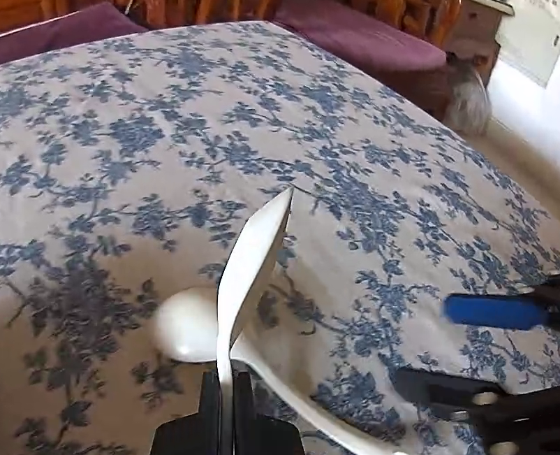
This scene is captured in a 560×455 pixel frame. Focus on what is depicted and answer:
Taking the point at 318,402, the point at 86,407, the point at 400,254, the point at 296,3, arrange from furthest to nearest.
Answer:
the point at 296,3 > the point at 400,254 > the point at 318,402 > the point at 86,407

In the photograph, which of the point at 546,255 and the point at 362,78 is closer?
the point at 546,255

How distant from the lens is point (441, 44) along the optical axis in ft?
3.963

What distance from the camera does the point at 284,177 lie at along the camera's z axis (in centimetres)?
36.3

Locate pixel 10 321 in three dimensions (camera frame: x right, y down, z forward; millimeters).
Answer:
(-161, 54, 217)

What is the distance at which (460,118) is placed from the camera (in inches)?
64.49

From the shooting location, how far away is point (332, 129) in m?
0.441

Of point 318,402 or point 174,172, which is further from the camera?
point 174,172

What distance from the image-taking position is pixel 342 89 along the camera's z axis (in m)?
0.530

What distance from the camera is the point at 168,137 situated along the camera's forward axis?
38.1 centimetres

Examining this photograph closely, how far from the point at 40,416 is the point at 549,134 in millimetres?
1899

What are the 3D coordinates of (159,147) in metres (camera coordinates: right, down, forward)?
(-0.105, -0.073, 0.367)

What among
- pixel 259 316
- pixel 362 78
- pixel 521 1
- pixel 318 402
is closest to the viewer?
pixel 318 402

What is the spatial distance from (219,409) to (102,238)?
212 millimetres

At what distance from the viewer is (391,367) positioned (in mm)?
244

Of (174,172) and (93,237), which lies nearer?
(93,237)

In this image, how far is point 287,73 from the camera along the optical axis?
1.770 ft

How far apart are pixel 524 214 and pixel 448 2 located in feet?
3.320

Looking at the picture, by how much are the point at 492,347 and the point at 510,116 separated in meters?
1.722

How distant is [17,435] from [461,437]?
9.80 inches

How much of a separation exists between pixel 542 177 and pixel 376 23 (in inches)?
38.50

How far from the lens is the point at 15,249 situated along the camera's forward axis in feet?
0.843

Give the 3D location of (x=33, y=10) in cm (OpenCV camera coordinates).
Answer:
(-64.6, -62.3, 93.1)
